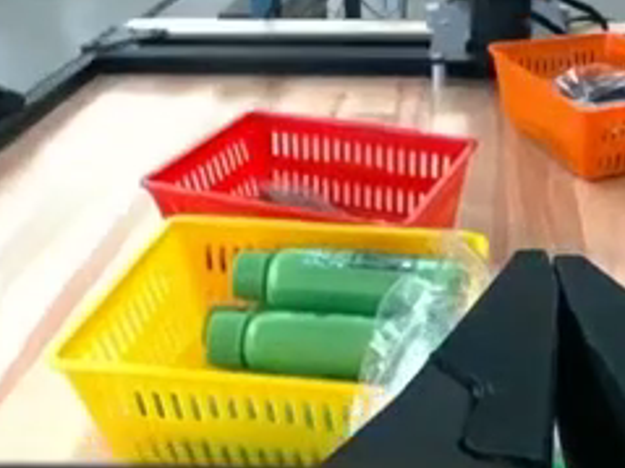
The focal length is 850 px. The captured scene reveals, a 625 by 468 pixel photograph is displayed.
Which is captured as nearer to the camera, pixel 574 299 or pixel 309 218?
pixel 574 299

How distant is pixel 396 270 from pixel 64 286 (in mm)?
249

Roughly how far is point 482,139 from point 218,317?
1.223 feet

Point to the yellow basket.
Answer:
(197, 369)

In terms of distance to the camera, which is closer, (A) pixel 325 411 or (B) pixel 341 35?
(A) pixel 325 411

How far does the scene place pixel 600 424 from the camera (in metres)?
0.08

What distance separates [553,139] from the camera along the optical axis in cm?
65.8

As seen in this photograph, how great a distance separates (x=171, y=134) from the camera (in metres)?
0.80

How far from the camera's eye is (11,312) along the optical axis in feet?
1.81

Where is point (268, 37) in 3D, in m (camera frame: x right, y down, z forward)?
(-0.049, -0.228, 0.992)

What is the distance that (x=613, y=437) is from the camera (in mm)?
71

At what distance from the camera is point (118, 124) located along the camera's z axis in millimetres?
834

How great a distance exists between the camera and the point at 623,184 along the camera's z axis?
62.0 centimetres

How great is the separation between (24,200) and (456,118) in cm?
36.5

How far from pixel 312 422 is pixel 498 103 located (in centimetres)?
50.7

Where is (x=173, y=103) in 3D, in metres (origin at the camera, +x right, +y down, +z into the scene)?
(-0.134, -0.132, 0.878)

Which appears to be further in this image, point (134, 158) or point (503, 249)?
point (134, 158)

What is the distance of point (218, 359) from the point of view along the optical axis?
41.7 cm
